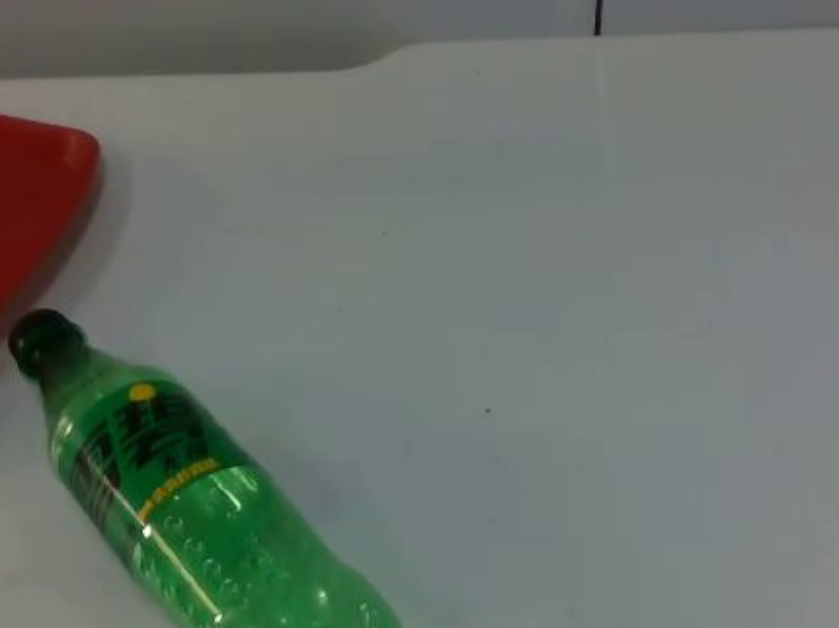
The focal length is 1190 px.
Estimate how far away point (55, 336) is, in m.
0.52
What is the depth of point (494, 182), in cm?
63.7
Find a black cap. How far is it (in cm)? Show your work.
Location: (41, 334)
Endpoints: (14, 358), (68, 319)
Size in the image = √((68 − 14)² + (358 − 319)²) = 67 px
Physical size ≈ 2.9 cm
Distance from the camera = focal length × physical size / size in the image = 1190 × 2.9 / 67 = 51.5 cm
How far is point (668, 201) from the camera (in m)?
0.62
